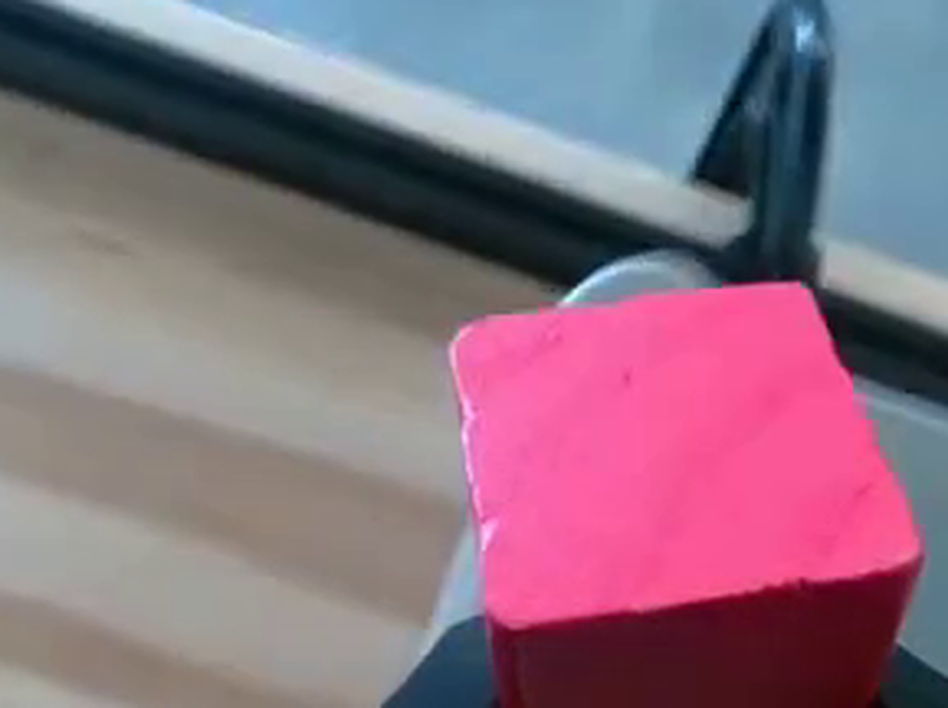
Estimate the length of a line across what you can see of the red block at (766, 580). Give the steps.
Physical span ≈ 2.9 cm
Opposite edges: (488, 624), (919, 556)
Apparent span = √((919 - 488)² + (624 - 556)²) = 436 px
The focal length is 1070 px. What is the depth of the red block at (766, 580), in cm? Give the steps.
Depth = focal length × physical span / apparent span = 1070 × 2.9 / 436 = 7.1 cm
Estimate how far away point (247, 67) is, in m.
0.292
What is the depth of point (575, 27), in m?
1.276
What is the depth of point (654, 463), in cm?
7.6
